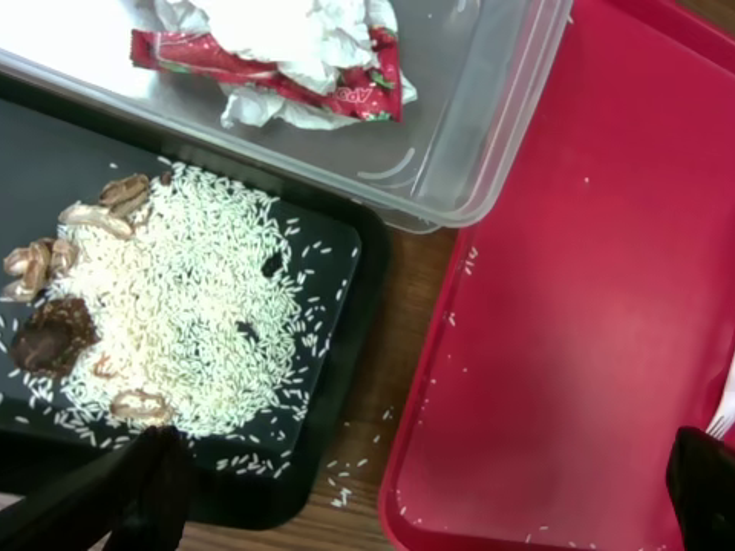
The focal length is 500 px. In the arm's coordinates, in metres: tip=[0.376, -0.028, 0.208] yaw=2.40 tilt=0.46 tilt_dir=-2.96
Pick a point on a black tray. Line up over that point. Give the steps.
Black tray: pixel (26, 161)
Where the gripper would land: (328, 299)
Gap right in the image ≈ -0.150 m
Gap up in the image ≈ 0.075 m
Image right, in the arm's axes = (cos(yaw), sin(yaw)) = (cos(2.40), sin(2.40)) = (-0.737, 0.675)
Image up, in the arm's axes = (-sin(yaw), cos(yaw)) = (-0.675, -0.737)
Move = gap right × image right + gap up × image up = -0.150 × (-0.737, 0.675) + 0.075 × (-0.675, -0.737) = (0.060, -0.157) m
Goal = tip + move = (0.376, -0.028) + (0.060, -0.157) = (0.436, -0.185) m
Length of the move = √(0.060² + (-0.157)²) = 0.168 m
Already lined up (within 0.02 m)? 0.168 ≥ 0.02, so no
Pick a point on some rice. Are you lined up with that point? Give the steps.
Rice: pixel (176, 280)
Where the gripper would land: (328, 299)
Gap right in the image ≈ -0.083 m
Gap up in the image ≈ 0.014 m
Image right, in the arm's axes = (cos(yaw), sin(yaw)) = (cos(2.40), sin(2.40)) = (-0.737, 0.675)
Image up, in the arm's axes = (-sin(yaw), cos(yaw)) = (-0.675, -0.737)
Move = gap right × image right + gap up × image up = -0.083 × (-0.737, 0.675) + 0.014 × (-0.675, -0.737) = (0.052, -0.066) m
Goal = tip + move = (0.376, -0.028) + (0.052, -0.066) = (0.428, -0.094) m
Length of the move = √(0.052² + (-0.066)²) = 0.084 m
Lined up (within 0.02 m)? 0.084 ≥ 0.02, so no
